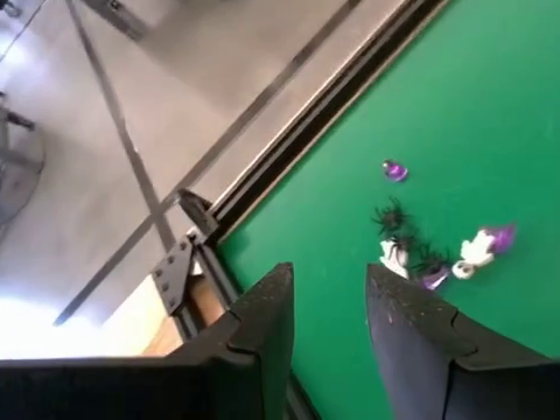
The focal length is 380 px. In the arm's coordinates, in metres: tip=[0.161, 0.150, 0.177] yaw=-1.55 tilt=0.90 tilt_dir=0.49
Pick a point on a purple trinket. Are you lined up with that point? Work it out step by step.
Purple trinket: pixel (394, 170)
Spot straight below the gripper: (446, 338)
Offset right in the picture ≈ -0.018 m
Offset up in the picture ≈ 0.134 m
Picture right, in the arm's axes = (cos(yaw), sin(yaw)) = (cos(-1.55), sin(-1.55)) = (0.021, -1.000)
Picture up, in the arm's axes = (-sin(yaw), cos(yaw)) = (1.000, 0.021)
Move = offset right × picture right + offset up × picture up = -0.018 × (0.021, -1.000) + 0.134 × (1.000, 0.021) = (0.134, 0.021) m
Target = tip + move = (0.161, 0.150) + (0.134, 0.021) = (0.295, 0.171) m
Length of the move = √(0.134² + 0.021²) = 0.136 m
Lined up (within 0.02 m)? 0.136 ≥ 0.02, so no
